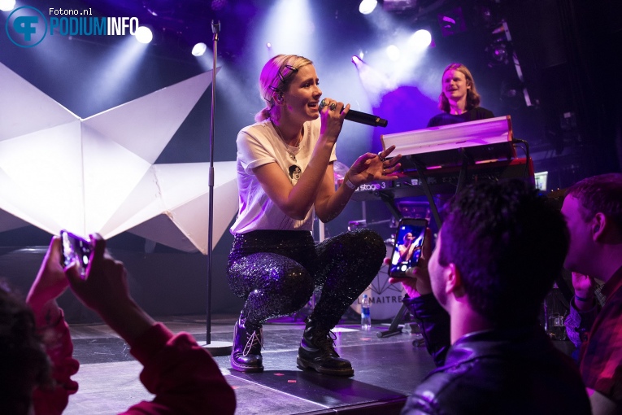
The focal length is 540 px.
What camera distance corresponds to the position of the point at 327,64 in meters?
6.92

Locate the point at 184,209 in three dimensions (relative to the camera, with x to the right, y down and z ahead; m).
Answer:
(-1.22, 0.02, 5.24)

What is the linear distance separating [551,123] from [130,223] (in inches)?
186

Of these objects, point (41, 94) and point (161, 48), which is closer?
point (41, 94)

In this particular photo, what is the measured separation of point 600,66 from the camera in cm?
580

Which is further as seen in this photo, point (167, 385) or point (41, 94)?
point (41, 94)

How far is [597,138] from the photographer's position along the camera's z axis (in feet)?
19.1

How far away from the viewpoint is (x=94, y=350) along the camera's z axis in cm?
308

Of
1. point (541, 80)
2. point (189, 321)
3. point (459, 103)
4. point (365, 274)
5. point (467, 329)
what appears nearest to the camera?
point (467, 329)

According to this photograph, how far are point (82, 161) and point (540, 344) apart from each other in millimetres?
4432

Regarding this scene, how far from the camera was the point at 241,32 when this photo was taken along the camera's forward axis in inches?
250

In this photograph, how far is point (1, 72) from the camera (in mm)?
4277

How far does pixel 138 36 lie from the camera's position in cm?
568

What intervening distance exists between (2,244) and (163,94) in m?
2.05

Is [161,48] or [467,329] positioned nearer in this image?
[467,329]

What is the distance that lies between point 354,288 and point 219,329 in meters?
2.22

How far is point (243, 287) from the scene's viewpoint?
93.6 inches

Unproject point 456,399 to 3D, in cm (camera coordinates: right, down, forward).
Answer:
(22, 30, 83)

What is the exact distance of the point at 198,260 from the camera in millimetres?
5867

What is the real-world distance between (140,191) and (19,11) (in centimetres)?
195

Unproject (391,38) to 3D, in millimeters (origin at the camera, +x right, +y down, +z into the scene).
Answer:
(1030, -2159, 6945)

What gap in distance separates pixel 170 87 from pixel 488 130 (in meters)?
3.37

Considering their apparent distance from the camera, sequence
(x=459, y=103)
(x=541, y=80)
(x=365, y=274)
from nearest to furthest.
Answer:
(x=365, y=274), (x=459, y=103), (x=541, y=80)
